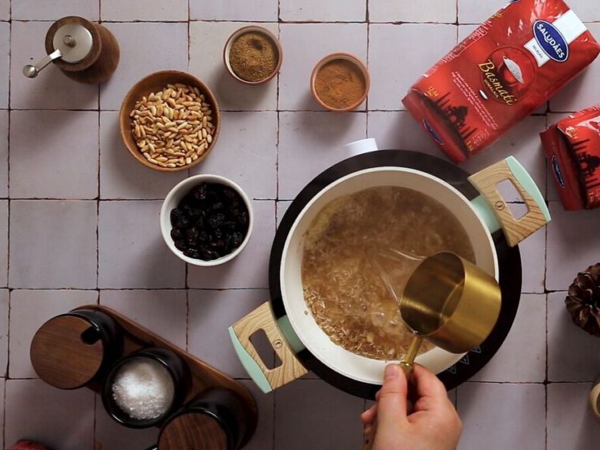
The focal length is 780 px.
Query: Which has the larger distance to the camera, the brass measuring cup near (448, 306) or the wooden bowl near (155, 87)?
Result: The wooden bowl.
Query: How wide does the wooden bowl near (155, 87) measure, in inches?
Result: About 4.4 inches.
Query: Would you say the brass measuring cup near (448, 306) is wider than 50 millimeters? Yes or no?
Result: Yes.
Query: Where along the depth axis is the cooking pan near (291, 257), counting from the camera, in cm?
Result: About 79.6 centimeters.
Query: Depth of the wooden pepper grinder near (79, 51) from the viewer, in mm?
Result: About 853 millimeters.
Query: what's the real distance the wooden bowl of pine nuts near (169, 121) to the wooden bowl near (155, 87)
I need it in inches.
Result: About 1.9 inches.
